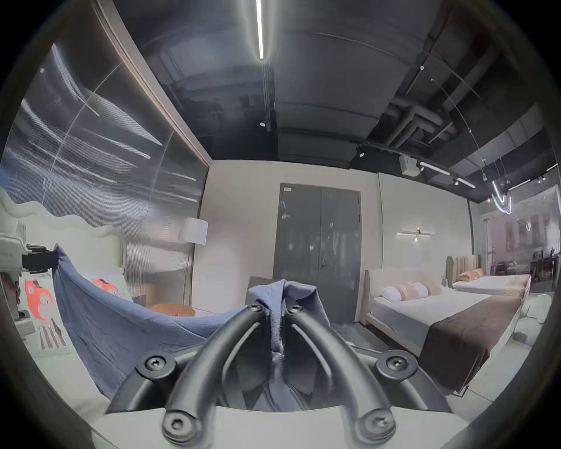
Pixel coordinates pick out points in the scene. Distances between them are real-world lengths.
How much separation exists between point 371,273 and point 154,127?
142.75 inches

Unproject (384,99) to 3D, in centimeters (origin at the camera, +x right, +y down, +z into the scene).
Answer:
(115.6, -139.8, 124.5)

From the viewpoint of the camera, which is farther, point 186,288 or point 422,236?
point 422,236

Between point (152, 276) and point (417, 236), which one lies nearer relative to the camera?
point (152, 276)

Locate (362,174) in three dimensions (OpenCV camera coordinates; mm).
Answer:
(1572, -984, 2864)

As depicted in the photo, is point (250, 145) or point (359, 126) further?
point (250, 145)

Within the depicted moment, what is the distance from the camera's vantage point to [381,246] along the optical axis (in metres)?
2.604

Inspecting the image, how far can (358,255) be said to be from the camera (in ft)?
8.503

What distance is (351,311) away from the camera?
2.435m

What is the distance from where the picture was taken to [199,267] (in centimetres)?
247.1

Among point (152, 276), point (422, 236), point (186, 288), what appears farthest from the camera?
point (422, 236)

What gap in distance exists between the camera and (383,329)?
1665 millimetres

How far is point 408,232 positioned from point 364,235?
102.7cm

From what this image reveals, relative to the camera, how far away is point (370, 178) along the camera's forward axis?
2.854 meters

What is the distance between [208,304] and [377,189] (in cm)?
364.2

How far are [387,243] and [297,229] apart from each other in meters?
1.659

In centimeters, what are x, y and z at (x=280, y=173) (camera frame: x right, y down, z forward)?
(-0.4, -91.5, 283.7)

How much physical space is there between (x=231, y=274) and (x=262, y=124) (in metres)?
2.163

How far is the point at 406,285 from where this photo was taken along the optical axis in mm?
2036

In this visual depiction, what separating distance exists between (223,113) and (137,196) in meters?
2.461

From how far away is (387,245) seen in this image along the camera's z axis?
8.435 feet

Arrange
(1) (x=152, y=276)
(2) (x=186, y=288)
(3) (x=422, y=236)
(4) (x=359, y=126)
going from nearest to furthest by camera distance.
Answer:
(1) (x=152, y=276)
(4) (x=359, y=126)
(2) (x=186, y=288)
(3) (x=422, y=236)

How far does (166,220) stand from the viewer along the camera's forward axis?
1.847 metres
